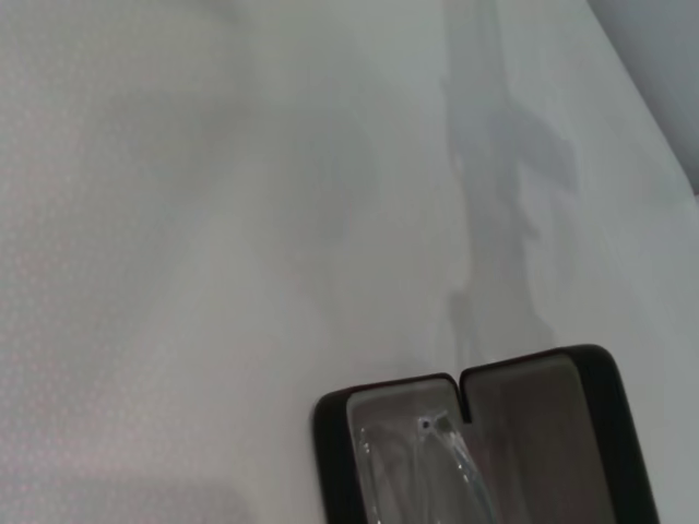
The image puts point (663, 247) at a depth of 58.6 cm.
Comparing how far point (113, 383) and point (388, 221) are from the camera, the nearer is point (113, 383).
The z-distance from the camera to point (590, 276) is 44.6 cm.
